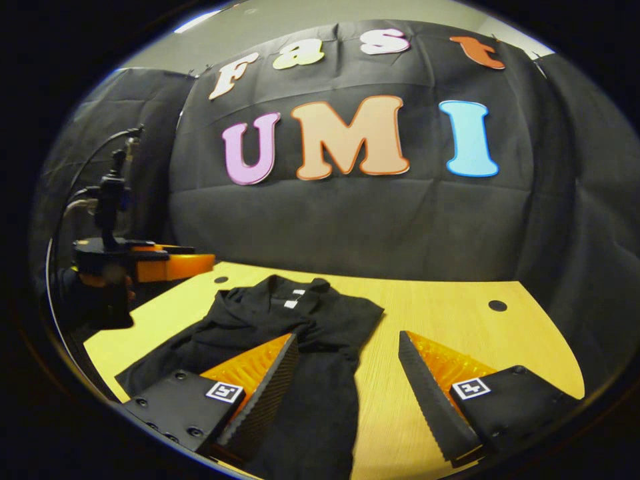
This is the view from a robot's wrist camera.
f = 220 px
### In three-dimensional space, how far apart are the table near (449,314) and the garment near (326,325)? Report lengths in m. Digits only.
0.285

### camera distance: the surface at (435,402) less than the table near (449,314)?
yes

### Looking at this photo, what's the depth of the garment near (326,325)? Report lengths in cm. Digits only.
41.0

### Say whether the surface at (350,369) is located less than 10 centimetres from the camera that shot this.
no

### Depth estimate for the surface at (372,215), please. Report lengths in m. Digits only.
0.678

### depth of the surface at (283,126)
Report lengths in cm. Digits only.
70.8

